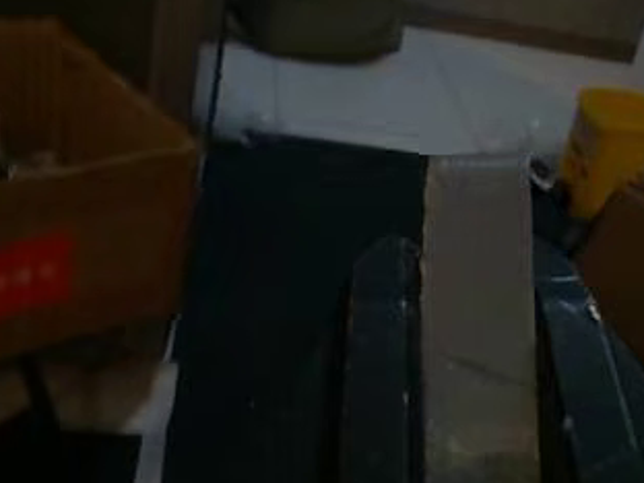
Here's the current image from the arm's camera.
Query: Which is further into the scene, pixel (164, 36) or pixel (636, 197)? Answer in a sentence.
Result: Out of pixel (164, 36) and pixel (636, 197), the one further from the camera is pixel (636, 197).
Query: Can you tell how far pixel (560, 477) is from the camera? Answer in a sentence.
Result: As far as I can tell, pixel (560, 477) is 7.1 cm from the camera.
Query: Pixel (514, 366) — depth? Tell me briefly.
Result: Along the camera's viewing axis, pixel (514, 366) is 8.0 cm out.
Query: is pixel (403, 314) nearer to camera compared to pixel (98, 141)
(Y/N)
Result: Y.
